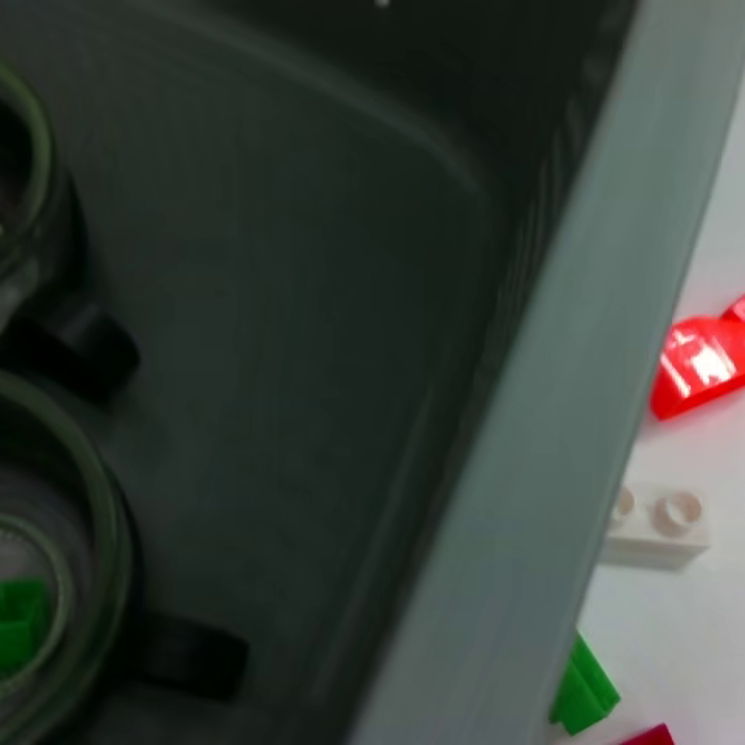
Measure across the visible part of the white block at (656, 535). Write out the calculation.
Real size ≈ 1.9 cm
Edge pixels: (654, 565), (662, 486)
Size in pixels = √((662 - 654)² + (565 - 486)²) = 79 px
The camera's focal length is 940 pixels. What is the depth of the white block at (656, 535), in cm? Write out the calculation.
Depth = focal length · real size / size in pixels = 940 · 1.9 / 79 = 22.6 cm
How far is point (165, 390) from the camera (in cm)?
22.9
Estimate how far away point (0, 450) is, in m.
0.197
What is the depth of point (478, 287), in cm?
24.9
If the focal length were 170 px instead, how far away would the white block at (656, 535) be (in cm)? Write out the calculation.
Depth = focal length · real size / size in pixels = 170 · 1.9 / 79 = 4.1 cm
